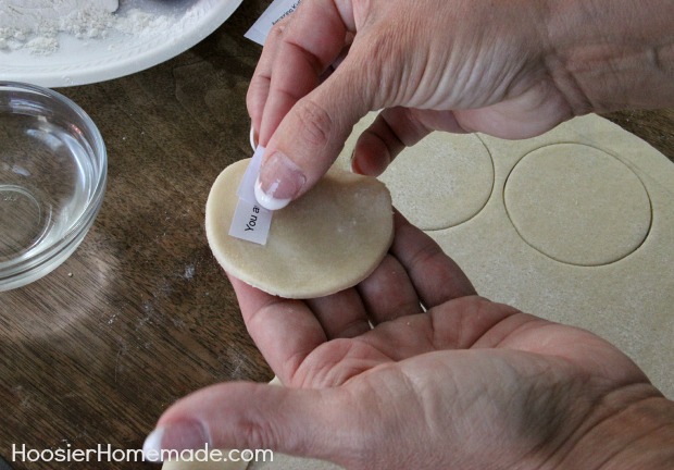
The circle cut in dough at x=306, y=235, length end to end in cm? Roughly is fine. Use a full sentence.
In real life, the circle cut in dough at x=306, y=235 is about 7 centimeters long.

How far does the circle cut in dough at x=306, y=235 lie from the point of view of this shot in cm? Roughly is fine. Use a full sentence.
The z-distance from the camera to the circle cut in dough at x=306, y=235 is 41 centimeters.

